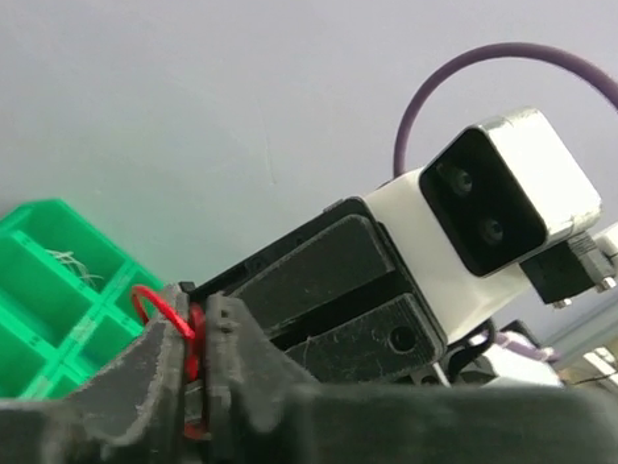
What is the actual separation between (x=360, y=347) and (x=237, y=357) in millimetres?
93

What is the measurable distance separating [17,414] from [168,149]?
738 mm

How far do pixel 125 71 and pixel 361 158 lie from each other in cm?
31.8

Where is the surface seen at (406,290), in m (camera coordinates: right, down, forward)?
(0.031, 0.019, 0.196)

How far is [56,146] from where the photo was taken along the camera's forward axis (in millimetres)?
743

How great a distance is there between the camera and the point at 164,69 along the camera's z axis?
2.280 feet

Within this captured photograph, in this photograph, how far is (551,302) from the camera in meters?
0.20

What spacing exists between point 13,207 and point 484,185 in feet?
2.53

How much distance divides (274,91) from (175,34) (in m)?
0.14

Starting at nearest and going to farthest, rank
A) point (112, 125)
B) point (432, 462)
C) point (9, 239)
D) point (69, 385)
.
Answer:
point (432, 462) → point (69, 385) → point (9, 239) → point (112, 125)

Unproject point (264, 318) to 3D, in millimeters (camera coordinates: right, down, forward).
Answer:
(-15, 29, 190)

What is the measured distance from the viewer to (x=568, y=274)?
0.19m

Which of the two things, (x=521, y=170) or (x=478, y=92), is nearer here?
(x=521, y=170)

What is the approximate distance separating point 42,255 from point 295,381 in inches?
26.37

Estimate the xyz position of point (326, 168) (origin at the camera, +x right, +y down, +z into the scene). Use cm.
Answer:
(1.9, -8.1, 74.1)

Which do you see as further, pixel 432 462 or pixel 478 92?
pixel 478 92

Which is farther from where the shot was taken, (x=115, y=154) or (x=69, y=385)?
(x=115, y=154)

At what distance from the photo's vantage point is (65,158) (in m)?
0.75

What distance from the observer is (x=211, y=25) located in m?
0.67

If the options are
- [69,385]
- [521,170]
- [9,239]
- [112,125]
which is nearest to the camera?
[521,170]

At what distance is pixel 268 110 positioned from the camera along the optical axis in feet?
2.34

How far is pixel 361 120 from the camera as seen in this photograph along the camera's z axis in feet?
2.34

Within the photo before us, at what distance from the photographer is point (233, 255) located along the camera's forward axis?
802 mm
